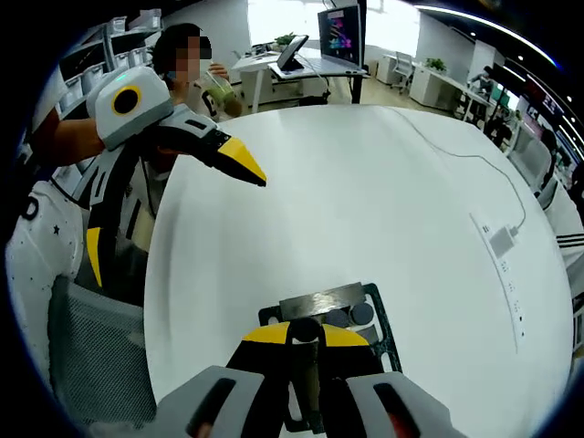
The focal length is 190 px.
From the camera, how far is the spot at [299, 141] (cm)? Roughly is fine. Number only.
36
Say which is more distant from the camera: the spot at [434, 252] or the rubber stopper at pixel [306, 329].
spot at [434, 252]
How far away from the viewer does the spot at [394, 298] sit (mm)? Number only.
201
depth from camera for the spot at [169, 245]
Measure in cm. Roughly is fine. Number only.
25
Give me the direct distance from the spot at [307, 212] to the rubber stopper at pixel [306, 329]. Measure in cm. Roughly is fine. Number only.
18
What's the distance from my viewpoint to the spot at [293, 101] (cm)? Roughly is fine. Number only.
225
